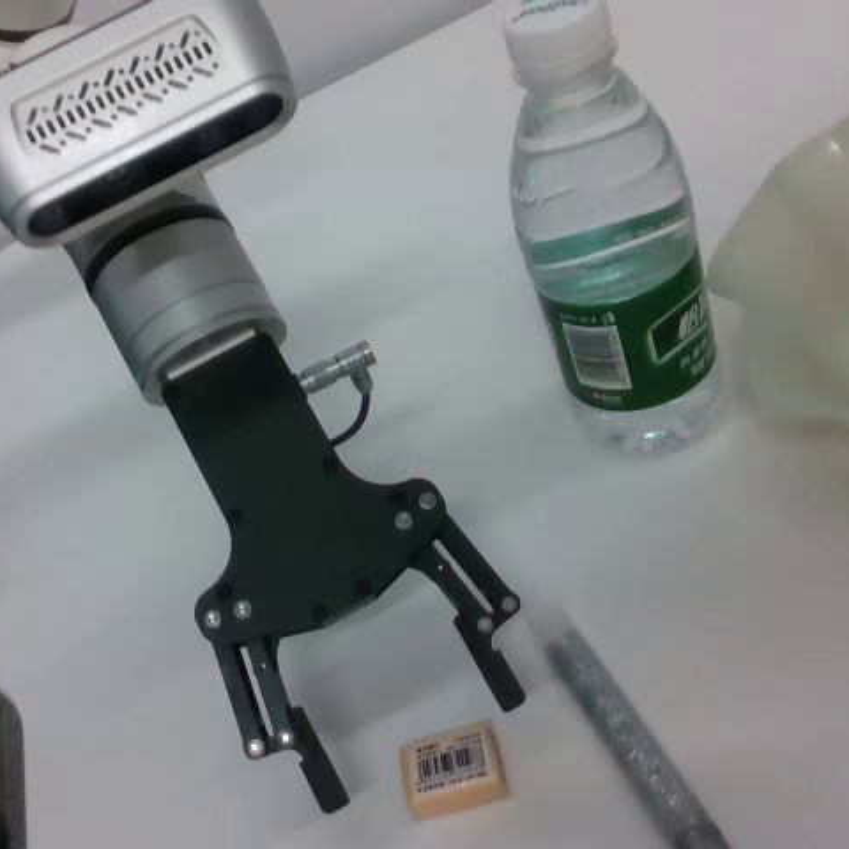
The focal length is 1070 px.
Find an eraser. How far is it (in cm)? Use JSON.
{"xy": [462, 775], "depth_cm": 34.4}
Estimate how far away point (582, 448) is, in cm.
44.0
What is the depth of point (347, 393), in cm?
52.2
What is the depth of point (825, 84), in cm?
55.5
